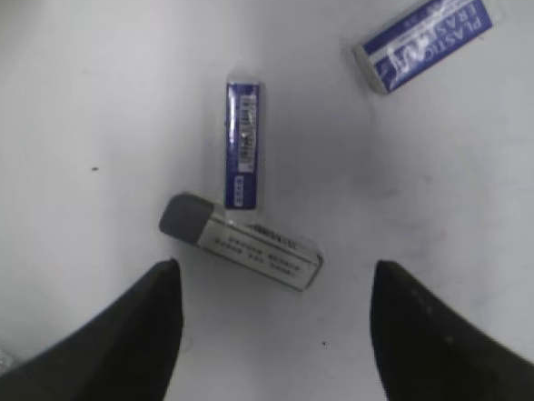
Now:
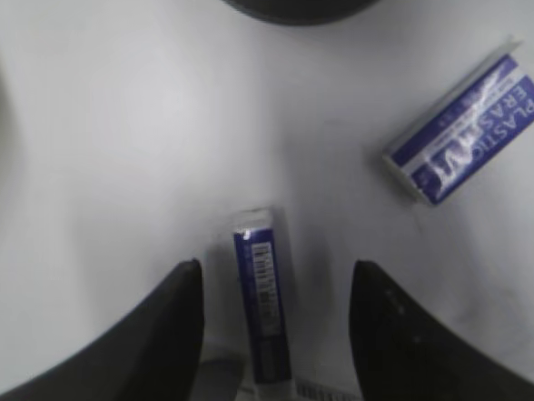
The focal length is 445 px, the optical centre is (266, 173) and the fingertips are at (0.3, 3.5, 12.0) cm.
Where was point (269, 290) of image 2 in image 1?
[249, 135]
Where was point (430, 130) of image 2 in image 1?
[397, 28]
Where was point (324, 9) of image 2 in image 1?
out of view
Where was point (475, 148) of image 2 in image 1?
[428, 50]
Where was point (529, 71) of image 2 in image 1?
out of view
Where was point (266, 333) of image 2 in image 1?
[241, 169]
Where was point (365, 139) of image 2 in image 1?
[343, 32]
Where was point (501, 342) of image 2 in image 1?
[415, 217]
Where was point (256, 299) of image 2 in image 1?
[237, 140]
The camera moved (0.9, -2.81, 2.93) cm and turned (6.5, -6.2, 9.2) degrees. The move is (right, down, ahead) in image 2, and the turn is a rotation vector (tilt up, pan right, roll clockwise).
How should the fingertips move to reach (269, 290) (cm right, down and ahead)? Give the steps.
In image 1: (249, 135)
Lens distortion: small
With the camera's turn undone = (249, 135) rotated by (-6.5, 6.2, -9.2) degrees = (295, 185)
Shift in y = 185 - 290 = -105 px
Pixels from centre = 185 - 173 = 12 px
Depth = (focal length × move down - pixels from centre × move ahead) / shift = (445 × (-2.81) - 12 × 2.93) / (-105) = (-1250.45 - 35.16) / (-105) = -1285.61 / (-105) = 12.2 cm
Right of the camera = (x - centre x) × depth / focal length = (269 - 266) × 12.2 / 445 = 0.1 cm
Down from the camera = (y - centre y) × depth / focal length = (290 - 173) × 12.2 / 445 = 3.2 cm
From the fingertips = (right, down, depth) - fingertips = (0.1, 3.2, 12.2) - (0.3, 3.5, 12.0) = (-0.2, -0.3, 0.2) cm
If I closed now, would that point be between the fingertips? yes
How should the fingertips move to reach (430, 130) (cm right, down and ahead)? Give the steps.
In image 1: (397, 28)
Lens distortion: small
With the camera's turn undone = (397, 28) rotated by (-6.5, 6.2, -9.2) degrees = (424, 55)
Shift in y = 55 - 130 = -75 px
Pixels from centre = 55 - 173 = -118 px
Depth = (focal length × move down - pixels from centre × move ahead) / shift = (445 × (-2.81) - (-118) × 2.93) / (-75) = (-1250.45 - (-345.74)) / (-75) = -904.71 / (-75) = 12.1 cm
Right of the camera = (x - centre x) × depth / focal length = (430 - 266) × 12.1 / 445 = 4.5 cm
Down from the camera = (y - centre y) × depth / focal length = (130 - 173) × 12.1 / 445 = -1.2 cm
From the fingertips = (right, down, depth) - fingertips = (4.5, -1.2, 12.1) - (0.3, 3.5, 12.0) = (4.2, -4.7, 0.1) cm
If I closed now, would that point be between the fingertips? no
